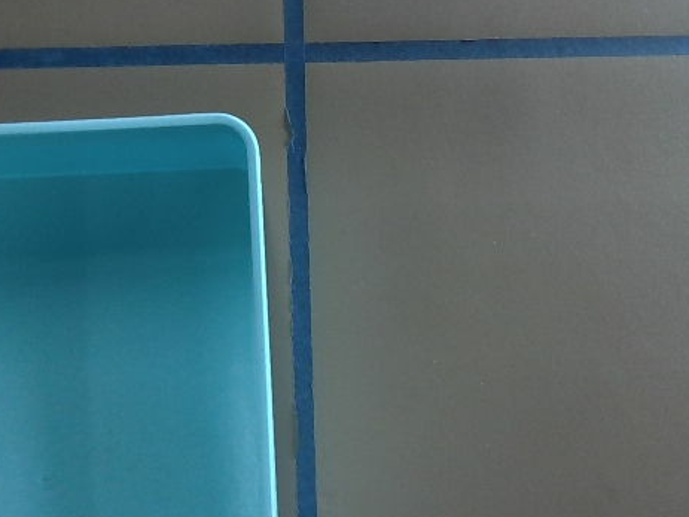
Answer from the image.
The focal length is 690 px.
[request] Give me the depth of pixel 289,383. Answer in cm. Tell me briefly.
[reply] Measured from the camera, pixel 289,383 is 35.8 cm away.
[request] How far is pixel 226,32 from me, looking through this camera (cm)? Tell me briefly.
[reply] Pixel 226,32 is at a depth of 34.8 cm.
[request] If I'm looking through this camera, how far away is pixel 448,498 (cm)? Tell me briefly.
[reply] Looking through the camera, pixel 448,498 is about 36.2 cm away.
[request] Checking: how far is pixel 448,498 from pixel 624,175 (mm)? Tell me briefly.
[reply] The real-world distance between pixel 448,498 and pixel 624,175 is approximately 192 mm.
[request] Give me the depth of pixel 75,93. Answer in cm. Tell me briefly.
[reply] Pixel 75,93 is at a depth of 34.8 cm.
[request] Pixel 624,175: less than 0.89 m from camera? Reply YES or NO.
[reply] YES
